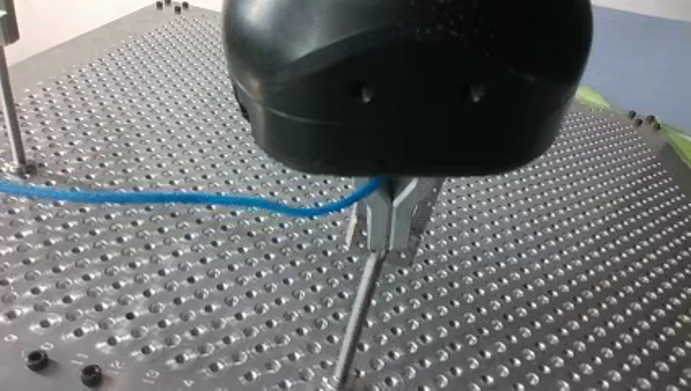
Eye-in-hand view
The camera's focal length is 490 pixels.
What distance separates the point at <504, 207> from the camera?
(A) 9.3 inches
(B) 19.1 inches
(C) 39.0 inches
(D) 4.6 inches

(B) 19.1 inches

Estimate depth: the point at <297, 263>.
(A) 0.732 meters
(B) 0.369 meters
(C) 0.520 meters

(B) 0.369 meters

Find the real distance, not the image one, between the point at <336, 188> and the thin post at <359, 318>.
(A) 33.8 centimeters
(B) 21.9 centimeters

(B) 21.9 centimeters

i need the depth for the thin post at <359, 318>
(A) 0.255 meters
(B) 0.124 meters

(A) 0.255 meters

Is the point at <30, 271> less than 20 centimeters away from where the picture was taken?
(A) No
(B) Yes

(A) No

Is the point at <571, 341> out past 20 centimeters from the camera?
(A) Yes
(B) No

(A) Yes

